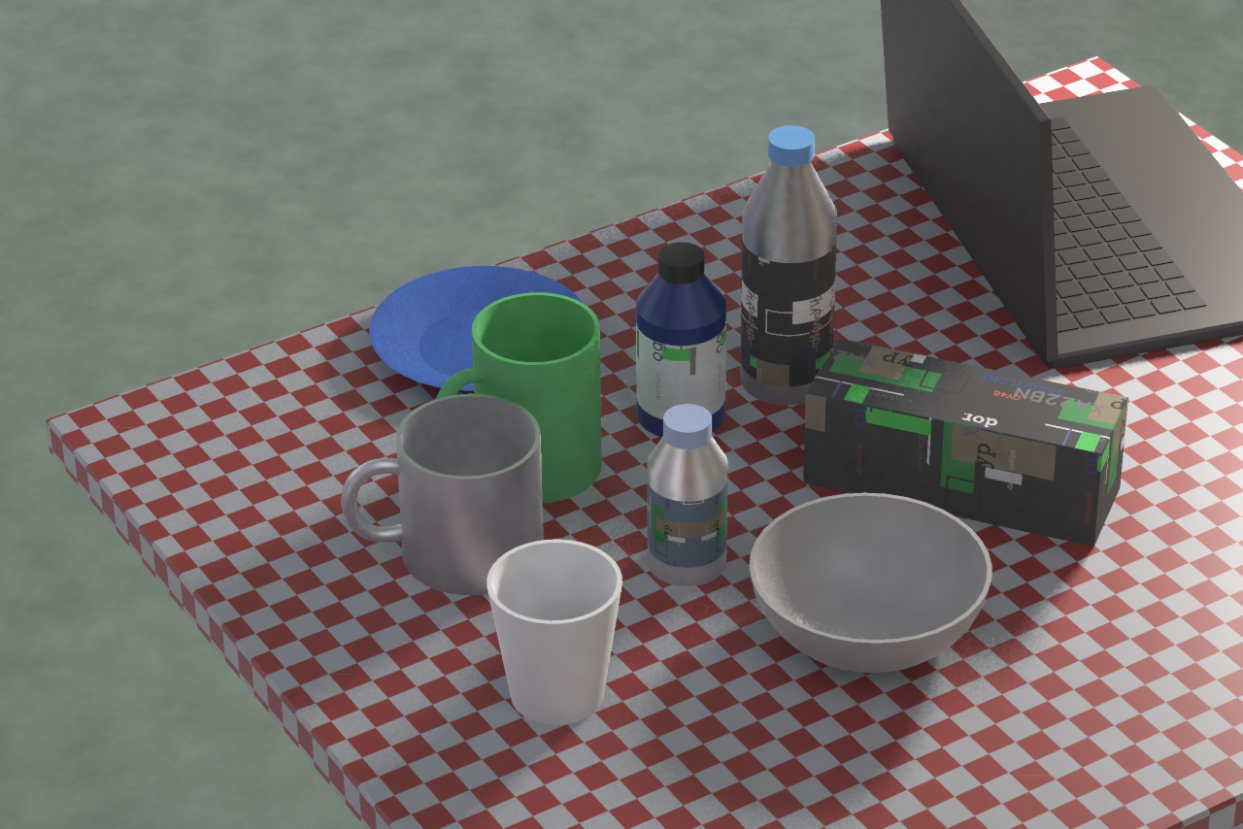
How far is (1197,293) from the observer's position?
2.502 m

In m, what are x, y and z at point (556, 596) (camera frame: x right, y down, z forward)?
(-0.039, 0.110, 2.175)

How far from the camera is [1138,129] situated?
2.681m

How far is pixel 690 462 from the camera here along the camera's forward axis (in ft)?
7.269

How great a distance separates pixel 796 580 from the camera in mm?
2240

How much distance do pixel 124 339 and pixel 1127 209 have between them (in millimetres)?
1390

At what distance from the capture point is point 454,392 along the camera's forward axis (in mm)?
2288

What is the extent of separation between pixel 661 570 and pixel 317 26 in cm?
203.7

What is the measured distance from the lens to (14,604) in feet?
10.907

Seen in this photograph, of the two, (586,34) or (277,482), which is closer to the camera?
(277,482)

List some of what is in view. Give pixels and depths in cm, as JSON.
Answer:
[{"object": "mug", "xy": [458, 489], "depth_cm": 220.9}, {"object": "bottle", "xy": [787, 273], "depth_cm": 235.8}]

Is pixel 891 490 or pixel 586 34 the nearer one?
pixel 891 490

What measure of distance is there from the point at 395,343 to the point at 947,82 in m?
0.425

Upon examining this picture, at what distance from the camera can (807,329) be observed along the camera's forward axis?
2.387m

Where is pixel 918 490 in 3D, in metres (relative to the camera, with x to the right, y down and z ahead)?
(0.191, 0.049, 2.318)

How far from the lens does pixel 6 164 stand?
3.947 m

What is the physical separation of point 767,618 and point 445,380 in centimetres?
35.1

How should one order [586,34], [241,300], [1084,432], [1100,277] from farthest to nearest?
[586,34] > [241,300] > [1100,277] > [1084,432]
